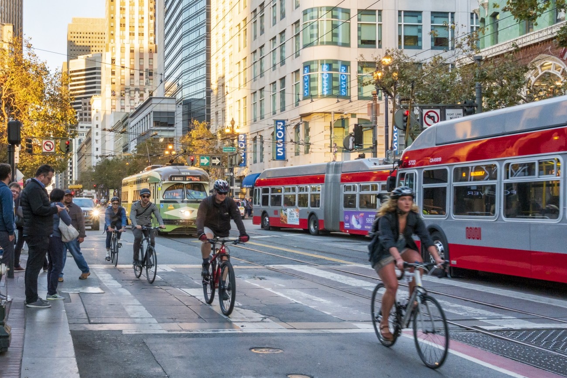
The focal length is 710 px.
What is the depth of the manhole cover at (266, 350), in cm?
736.3
